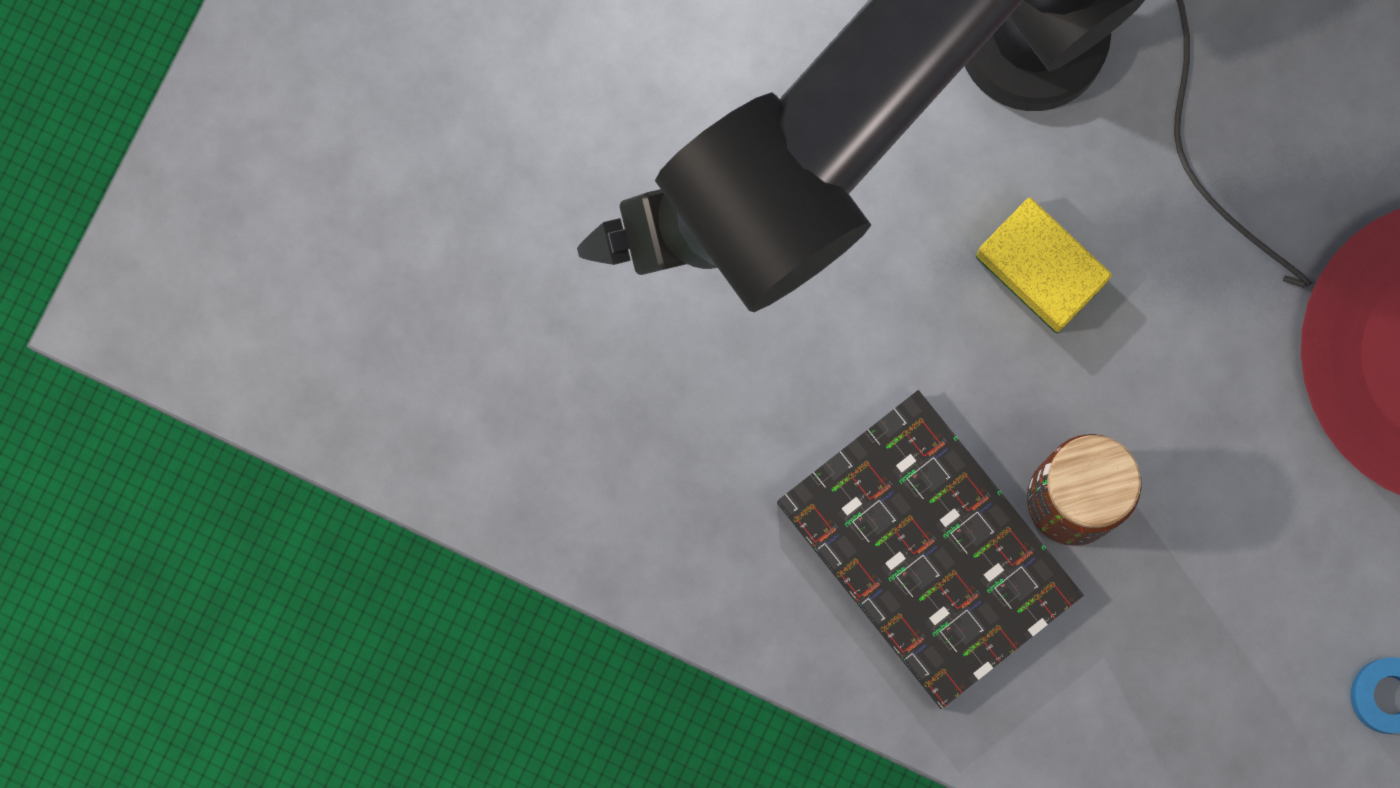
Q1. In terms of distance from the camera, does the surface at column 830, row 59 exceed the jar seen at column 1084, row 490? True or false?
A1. False.

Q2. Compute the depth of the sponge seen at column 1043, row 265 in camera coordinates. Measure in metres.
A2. 2.59

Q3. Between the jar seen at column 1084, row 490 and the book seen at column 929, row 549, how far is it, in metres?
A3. 0.16

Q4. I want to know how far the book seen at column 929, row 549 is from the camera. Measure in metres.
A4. 2.57

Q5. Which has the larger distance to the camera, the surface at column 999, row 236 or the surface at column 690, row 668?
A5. surface at column 690, row 668

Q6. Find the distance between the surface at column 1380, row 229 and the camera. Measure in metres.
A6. 2.61

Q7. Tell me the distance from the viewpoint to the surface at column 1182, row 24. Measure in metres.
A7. 2.66

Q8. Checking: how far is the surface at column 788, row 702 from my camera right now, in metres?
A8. 2.58

